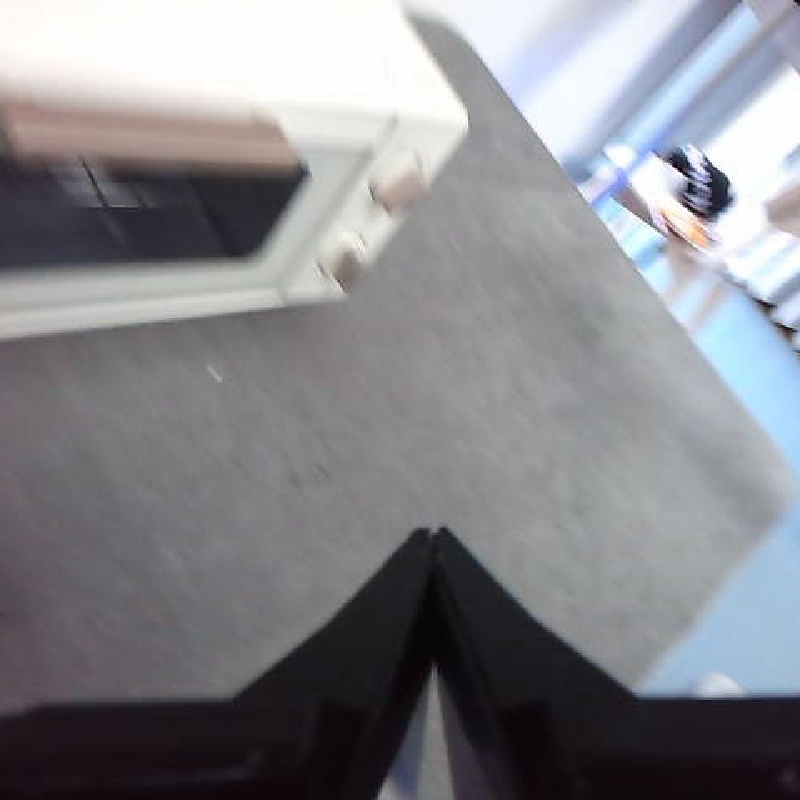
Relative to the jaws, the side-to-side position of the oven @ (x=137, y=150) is 12 cm left.
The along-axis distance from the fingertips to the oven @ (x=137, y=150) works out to 23 cm.
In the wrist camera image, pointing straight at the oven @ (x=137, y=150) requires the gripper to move up.
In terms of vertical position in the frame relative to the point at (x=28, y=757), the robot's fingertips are further up.
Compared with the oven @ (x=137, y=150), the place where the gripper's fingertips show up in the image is lower.
